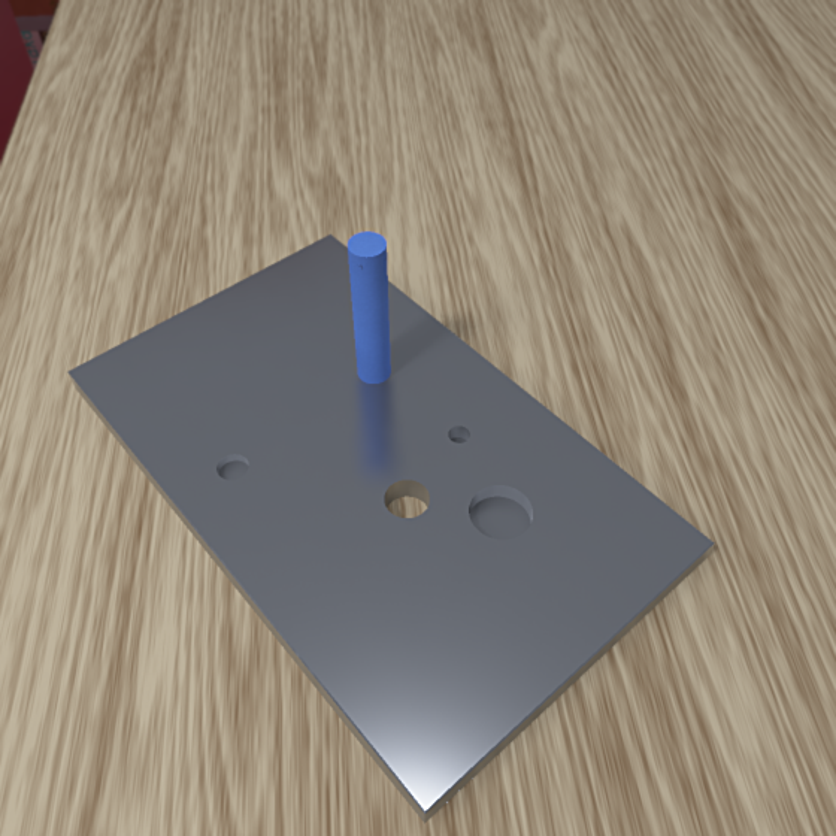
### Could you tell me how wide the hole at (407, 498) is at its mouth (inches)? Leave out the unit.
0.6

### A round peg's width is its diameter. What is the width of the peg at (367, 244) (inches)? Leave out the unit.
0.5

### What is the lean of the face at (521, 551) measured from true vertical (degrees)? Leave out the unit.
90

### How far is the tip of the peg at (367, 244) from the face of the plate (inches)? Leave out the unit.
2.4

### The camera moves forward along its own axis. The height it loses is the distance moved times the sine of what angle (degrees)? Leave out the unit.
51

